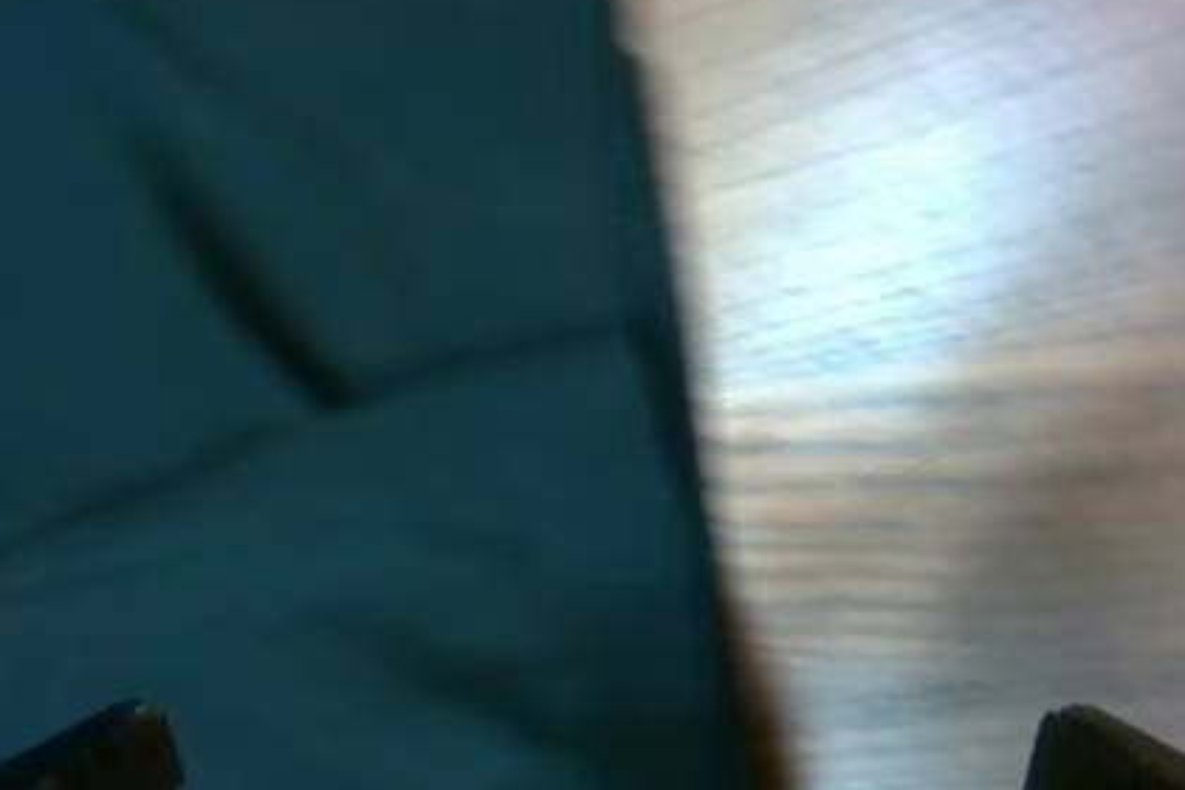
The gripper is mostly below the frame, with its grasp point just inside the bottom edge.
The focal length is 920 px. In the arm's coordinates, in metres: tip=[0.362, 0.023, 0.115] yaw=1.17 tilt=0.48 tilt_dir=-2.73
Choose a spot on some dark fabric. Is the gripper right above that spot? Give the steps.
Dark fabric: pixel (198, 421)
Spot straight below the gripper: (793, 516)
Error right in the image ≈ -0.177 m
Error up in the image ≈ 0.013 m
Image right, in the arm's axes = (cos(yaw), sin(yaw)) = (cos(1.17), sin(1.17)) = (0.390, 0.921)
Image up, in the arm's axes = (-sin(yaw), cos(yaw)) = (-0.921, 0.390)
Move = error right · image right + error up · image up = -0.177 · (0.390, 0.921) + 0.013 · (-0.921, 0.390) = (-0.081, -0.158) m
Goal = tip + move = (0.362, 0.023) + (-0.081, -0.158) = (0.281, -0.135) m
Distance to move = √((-0.081)² + (-0.158)²) = 0.178 m
Lined up (within 0.02 m)? 0.178 ≥ 0.02, so no
